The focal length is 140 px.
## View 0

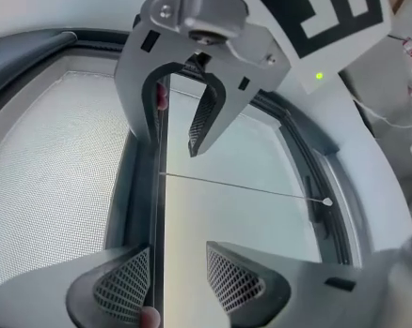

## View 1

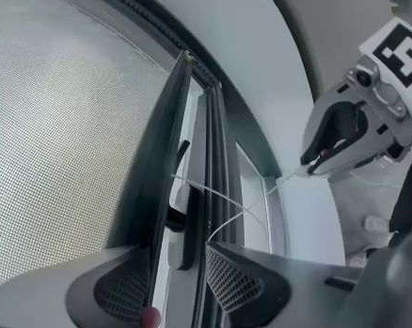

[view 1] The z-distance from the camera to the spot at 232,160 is 263mm.
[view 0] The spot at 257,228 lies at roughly 251mm from the camera.
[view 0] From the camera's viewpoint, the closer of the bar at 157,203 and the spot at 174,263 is the bar at 157,203.
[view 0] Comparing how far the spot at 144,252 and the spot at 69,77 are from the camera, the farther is the spot at 69,77.
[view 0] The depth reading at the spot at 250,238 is 231mm.
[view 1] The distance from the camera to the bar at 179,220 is 167mm.
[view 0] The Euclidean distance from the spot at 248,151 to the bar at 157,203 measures 315mm.
